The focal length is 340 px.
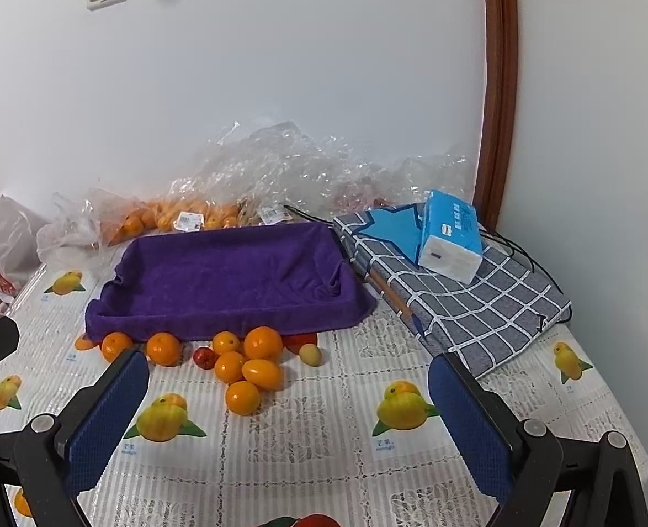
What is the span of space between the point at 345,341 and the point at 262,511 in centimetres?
22.1

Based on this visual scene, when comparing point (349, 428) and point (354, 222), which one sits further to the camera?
point (354, 222)

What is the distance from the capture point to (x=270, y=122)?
24.54 inches

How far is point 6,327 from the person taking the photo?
0.107 m

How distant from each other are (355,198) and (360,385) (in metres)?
0.385

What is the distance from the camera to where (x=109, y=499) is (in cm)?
20.8

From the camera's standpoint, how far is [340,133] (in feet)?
2.148

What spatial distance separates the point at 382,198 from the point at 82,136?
655 mm

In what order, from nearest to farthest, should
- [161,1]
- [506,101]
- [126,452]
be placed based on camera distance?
[126,452]
[161,1]
[506,101]

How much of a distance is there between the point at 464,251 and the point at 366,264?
140 mm

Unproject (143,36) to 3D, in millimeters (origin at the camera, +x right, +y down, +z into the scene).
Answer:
(-336, -443, 481)

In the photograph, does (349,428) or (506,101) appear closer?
(349,428)

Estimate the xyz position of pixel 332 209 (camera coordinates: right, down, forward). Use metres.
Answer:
(0.016, -0.097, 0.610)

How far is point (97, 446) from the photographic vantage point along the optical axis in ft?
0.212

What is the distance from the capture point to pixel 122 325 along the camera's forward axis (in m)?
0.362

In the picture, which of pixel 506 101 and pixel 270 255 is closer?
pixel 270 255

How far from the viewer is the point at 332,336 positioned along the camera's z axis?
0.408 metres

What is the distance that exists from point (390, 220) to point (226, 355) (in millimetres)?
348

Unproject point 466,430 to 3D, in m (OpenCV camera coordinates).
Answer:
(0.043, 0.048, 0.085)

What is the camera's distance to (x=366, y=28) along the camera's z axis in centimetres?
54.3

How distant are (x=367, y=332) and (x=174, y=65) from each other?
58.7 cm

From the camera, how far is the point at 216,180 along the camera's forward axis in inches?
25.09

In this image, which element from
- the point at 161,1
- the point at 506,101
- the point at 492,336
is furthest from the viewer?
the point at 506,101
